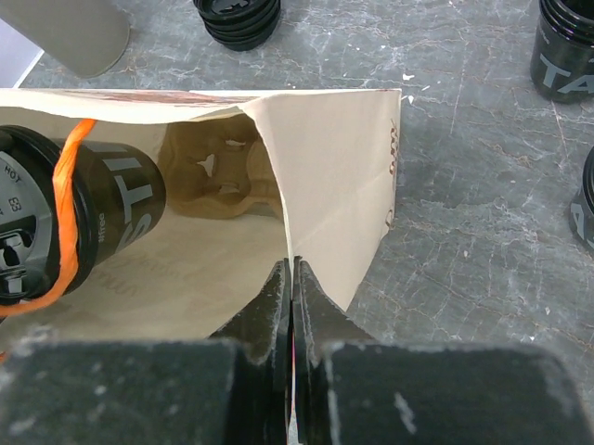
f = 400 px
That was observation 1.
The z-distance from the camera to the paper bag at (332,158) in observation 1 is 16.7 cm.
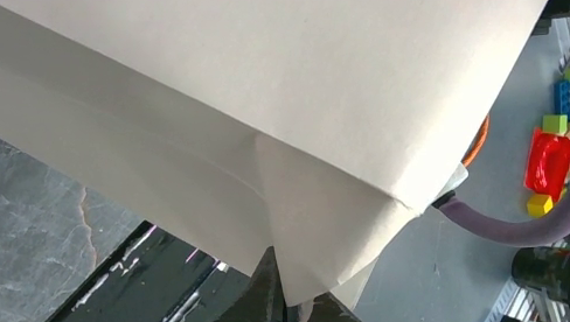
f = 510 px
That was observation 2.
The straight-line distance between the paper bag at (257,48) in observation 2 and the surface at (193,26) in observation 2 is 1.3 cm.
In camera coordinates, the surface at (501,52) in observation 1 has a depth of 37.5 cm.
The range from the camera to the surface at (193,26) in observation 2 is 9.3 cm.
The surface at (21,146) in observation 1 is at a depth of 18.1 cm.
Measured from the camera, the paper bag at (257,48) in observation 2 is 9.2 cm away.
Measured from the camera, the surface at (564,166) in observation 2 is 73.1 cm away.
